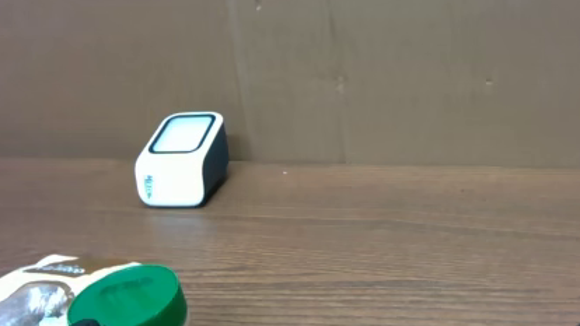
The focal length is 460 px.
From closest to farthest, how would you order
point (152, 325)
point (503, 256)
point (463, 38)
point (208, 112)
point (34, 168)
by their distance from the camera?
point (152, 325), point (503, 256), point (463, 38), point (208, 112), point (34, 168)

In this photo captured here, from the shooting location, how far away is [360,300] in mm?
380

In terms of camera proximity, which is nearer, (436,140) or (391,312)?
(391,312)

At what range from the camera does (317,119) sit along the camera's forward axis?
2.121ft

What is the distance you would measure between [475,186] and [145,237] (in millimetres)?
393

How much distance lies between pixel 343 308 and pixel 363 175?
26.3 centimetres

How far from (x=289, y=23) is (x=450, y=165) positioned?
288 mm

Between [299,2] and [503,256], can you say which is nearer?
[503,256]

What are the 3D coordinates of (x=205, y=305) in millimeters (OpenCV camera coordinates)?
(-73, 125, 405)

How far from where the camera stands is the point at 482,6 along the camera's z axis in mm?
511

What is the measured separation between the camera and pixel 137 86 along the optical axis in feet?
2.427

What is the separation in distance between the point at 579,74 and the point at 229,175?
1.555 ft

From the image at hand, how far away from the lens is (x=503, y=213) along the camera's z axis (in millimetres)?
471

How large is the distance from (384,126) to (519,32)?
0.667ft

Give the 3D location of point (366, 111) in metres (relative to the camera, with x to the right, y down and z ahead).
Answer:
(0.105, -0.071, 0.615)

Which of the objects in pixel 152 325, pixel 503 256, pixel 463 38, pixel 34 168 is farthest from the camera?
pixel 34 168

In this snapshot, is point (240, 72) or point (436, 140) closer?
point (436, 140)

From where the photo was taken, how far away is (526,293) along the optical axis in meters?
0.354

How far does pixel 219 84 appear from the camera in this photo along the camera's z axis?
2.244 feet

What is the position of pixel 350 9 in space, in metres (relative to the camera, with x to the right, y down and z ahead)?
(0.078, -0.193, 0.569)

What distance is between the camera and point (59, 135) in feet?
2.796

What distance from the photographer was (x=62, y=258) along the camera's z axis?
0.511 m

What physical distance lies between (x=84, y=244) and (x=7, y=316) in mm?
161
